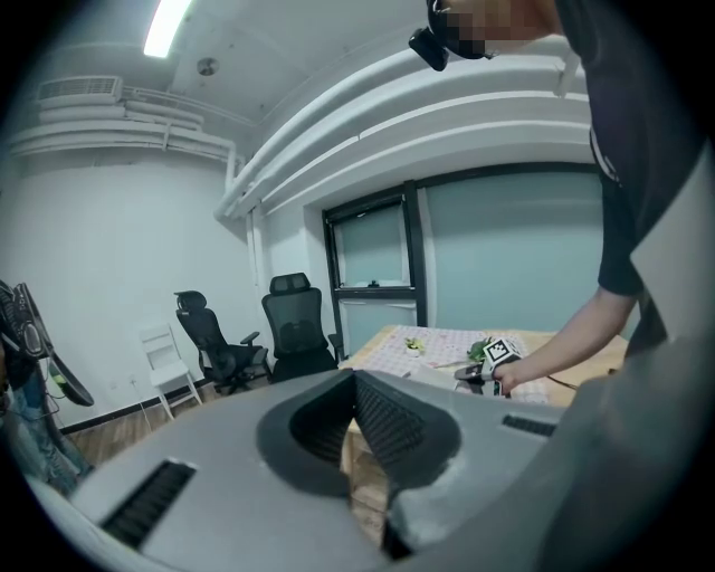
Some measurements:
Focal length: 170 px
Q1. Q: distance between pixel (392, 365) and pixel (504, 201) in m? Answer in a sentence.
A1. The straight-line distance between pixel (392, 365) and pixel (504, 201) is 1.3 m.

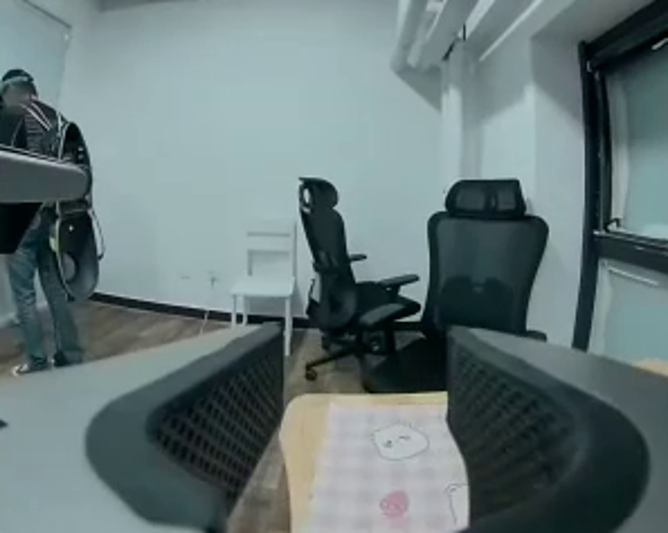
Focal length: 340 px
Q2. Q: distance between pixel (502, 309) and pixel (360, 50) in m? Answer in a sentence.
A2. The straight-line distance between pixel (502, 309) and pixel (360, 50) is 2.0 m.

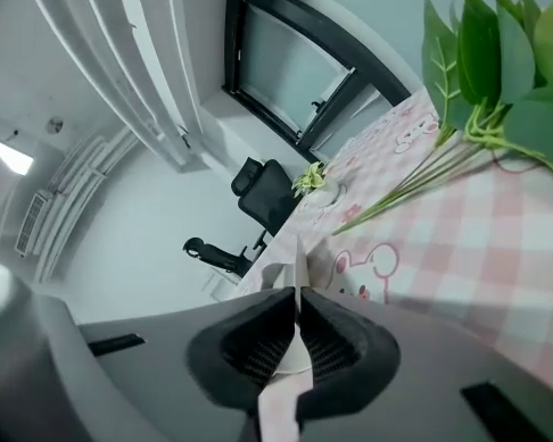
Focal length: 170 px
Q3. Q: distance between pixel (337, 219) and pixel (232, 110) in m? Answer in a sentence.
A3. The straight-line distance between pixel (337, 219) and pixel (232, 110) is 1.5 m.

